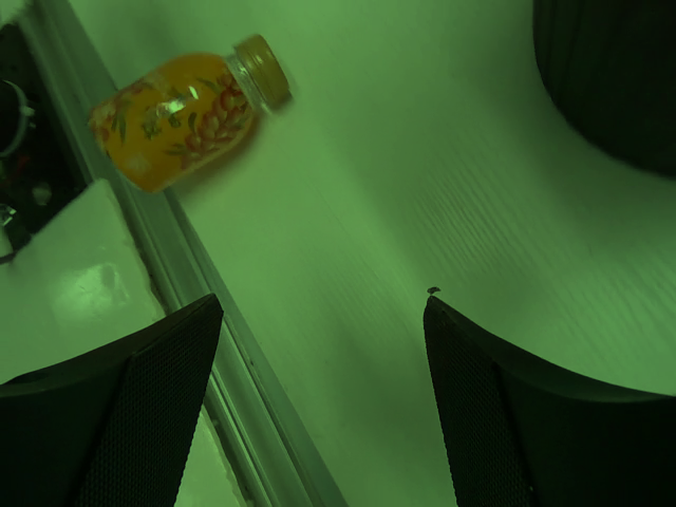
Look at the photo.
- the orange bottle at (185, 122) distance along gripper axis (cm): 13.0
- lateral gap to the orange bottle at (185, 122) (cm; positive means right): -8.3
